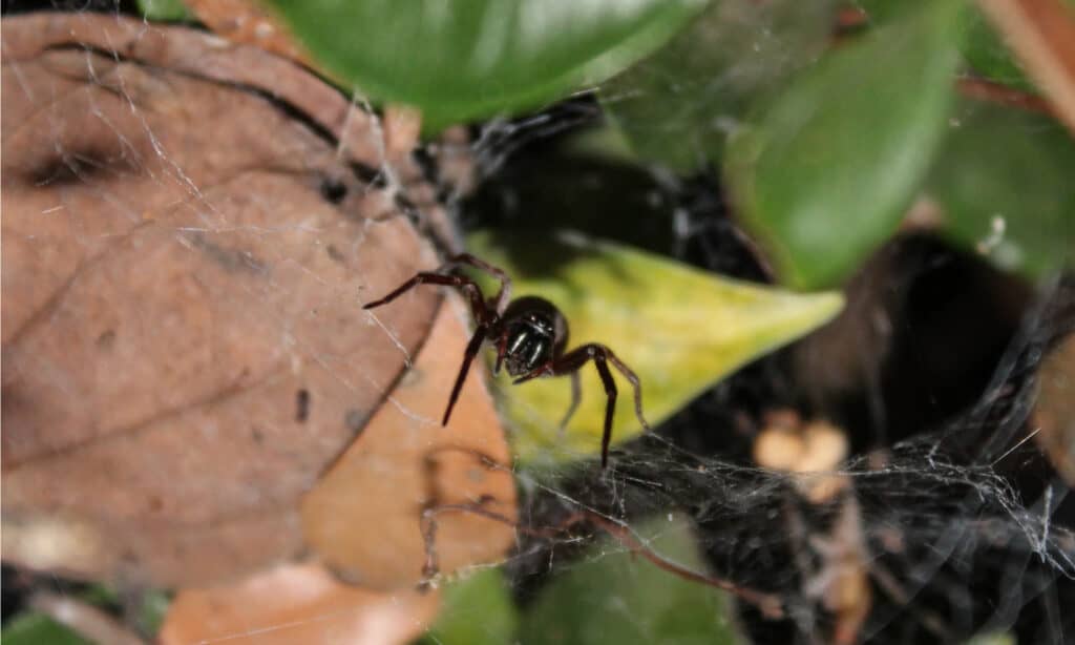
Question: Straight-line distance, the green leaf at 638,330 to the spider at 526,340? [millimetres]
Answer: 11 mm.

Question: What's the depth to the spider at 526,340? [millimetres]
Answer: 104 mm.

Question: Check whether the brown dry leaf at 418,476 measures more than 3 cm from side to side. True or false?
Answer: False.

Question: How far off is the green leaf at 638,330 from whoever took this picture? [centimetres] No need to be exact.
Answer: 11 cm.

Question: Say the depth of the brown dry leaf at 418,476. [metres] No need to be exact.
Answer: 0.10 m.

